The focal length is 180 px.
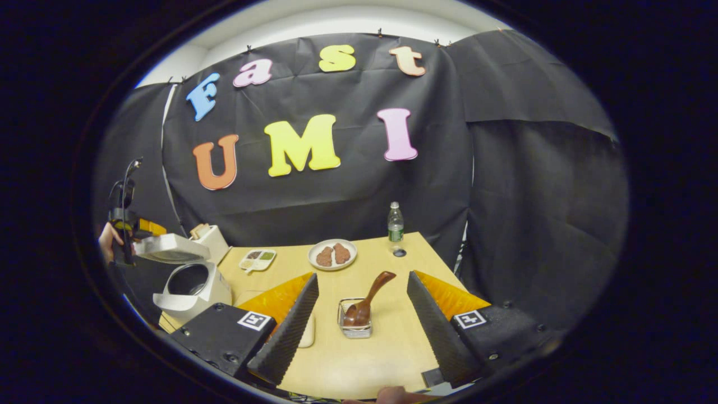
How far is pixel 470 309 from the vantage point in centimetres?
7.3

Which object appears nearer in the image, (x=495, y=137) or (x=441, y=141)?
(x=495, y=137)

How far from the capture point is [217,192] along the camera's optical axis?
30.17 inches

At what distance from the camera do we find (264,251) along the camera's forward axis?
0.752 m

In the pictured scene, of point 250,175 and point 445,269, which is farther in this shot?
point 250,175

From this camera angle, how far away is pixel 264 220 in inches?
34.05

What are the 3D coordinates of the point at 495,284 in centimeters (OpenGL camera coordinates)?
(77.8, -51.0, -72.3)

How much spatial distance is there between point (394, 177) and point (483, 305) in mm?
872

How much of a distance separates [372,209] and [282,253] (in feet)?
1.666

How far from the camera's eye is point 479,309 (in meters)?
0.066

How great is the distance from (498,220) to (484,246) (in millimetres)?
209

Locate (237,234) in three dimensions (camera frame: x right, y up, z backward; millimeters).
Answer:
(-695, -183, -846)

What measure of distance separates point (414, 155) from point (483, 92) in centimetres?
63.4

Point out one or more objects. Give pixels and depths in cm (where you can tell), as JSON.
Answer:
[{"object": "wooden spoon", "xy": [369, 297], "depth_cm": 35.4}, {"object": "small bottle", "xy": [396, 224], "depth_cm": 67.7}, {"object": "white rice cooker", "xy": [193, 289]}, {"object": "wire chopstick holder", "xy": [354, 331]}]

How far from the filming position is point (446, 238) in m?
1.049

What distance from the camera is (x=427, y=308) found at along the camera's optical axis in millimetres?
91

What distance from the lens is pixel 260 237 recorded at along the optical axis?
879 millimetres

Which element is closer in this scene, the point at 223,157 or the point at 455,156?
the point at 223,157
